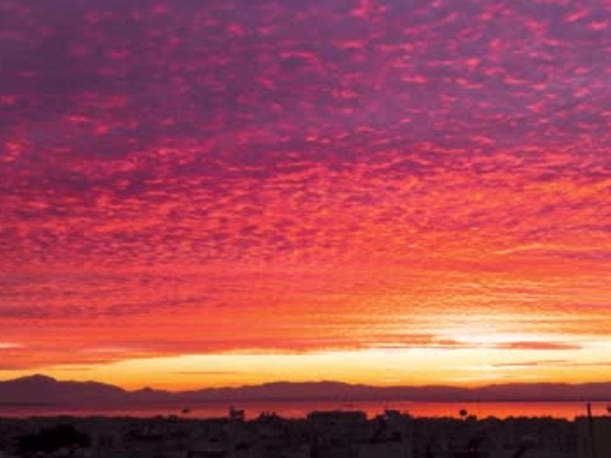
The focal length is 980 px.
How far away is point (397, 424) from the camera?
220ft

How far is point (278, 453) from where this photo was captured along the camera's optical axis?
7918 centimetres

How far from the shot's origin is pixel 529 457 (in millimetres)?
40475

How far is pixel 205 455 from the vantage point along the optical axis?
72.9 metres

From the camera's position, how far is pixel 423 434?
7705 centimetres

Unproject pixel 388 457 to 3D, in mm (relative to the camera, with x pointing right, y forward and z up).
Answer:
(2927, 34306, -8027)

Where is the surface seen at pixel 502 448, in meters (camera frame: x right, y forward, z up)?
(7.12, 35.35, -7.96)

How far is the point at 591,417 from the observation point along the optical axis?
45.2m

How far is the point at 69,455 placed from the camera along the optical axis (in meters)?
68.1

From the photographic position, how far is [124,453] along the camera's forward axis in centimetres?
6896

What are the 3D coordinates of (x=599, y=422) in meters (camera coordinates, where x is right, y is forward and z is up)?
(13.07, 43.38, -8.61)

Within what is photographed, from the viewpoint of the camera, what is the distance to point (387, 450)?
113 feet
